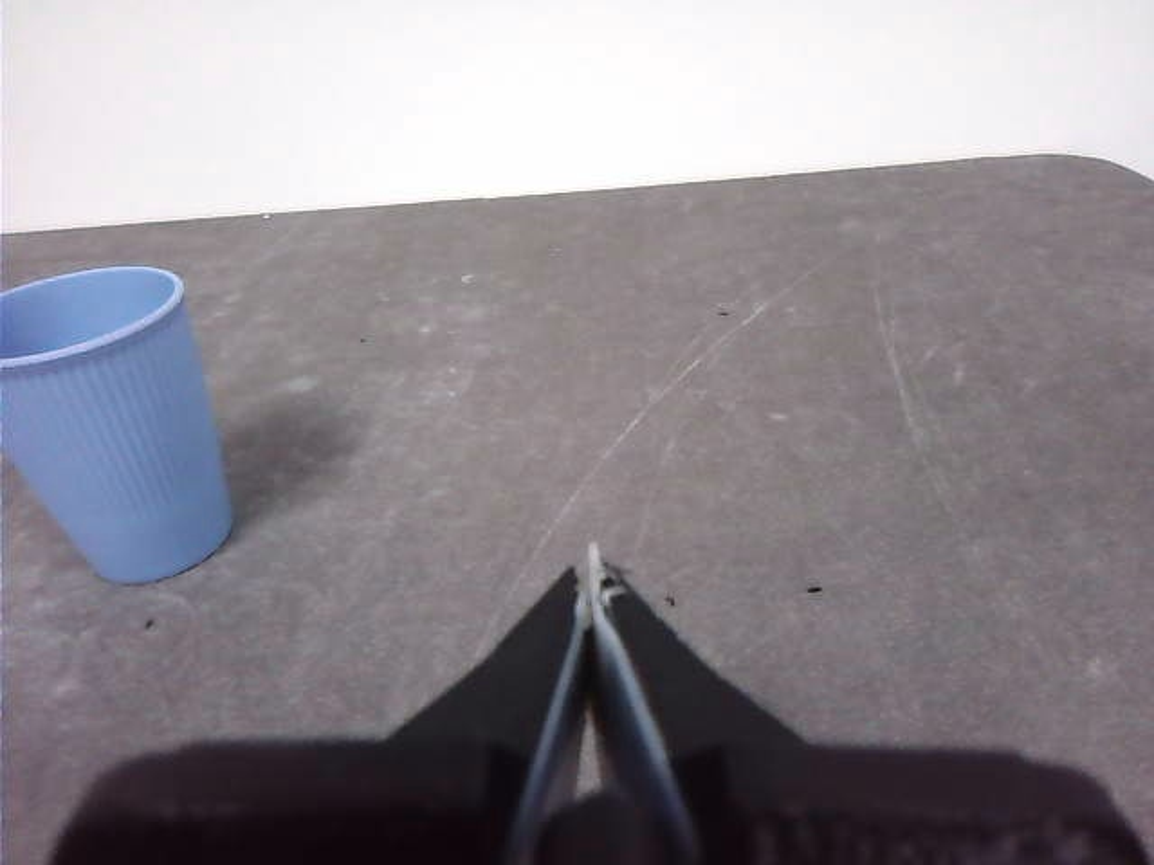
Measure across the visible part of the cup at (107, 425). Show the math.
Physical size ~ 12.5 cm
Edge pixels: (77, 272), (139, 583)
Size in the image = sqrt((139 - 77)**2 + (583 - 272)**2) = 317 px
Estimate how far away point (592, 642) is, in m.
0.113
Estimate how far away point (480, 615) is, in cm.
29.5
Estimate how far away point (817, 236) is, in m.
0.585
